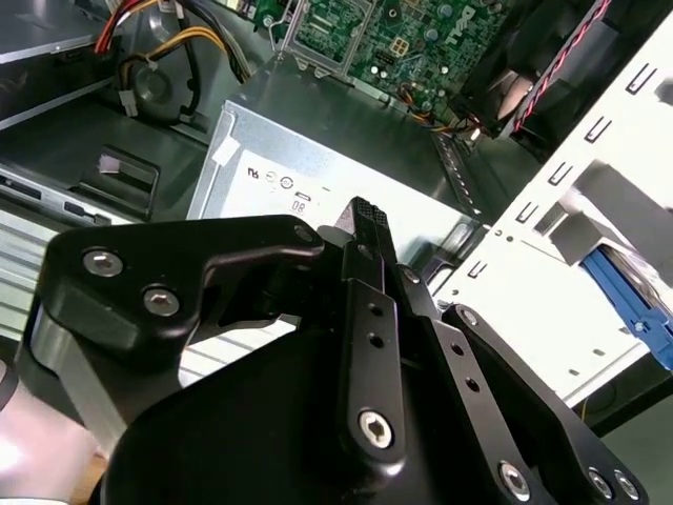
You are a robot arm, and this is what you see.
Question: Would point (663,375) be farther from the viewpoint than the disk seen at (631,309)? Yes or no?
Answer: yes

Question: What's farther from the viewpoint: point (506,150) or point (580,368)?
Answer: point (580,368)

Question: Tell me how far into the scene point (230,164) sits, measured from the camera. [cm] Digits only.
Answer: 20.4

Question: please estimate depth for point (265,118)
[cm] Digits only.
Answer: 19.1

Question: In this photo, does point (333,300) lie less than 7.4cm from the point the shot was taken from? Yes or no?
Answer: no

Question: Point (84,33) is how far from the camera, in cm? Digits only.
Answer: 26.6

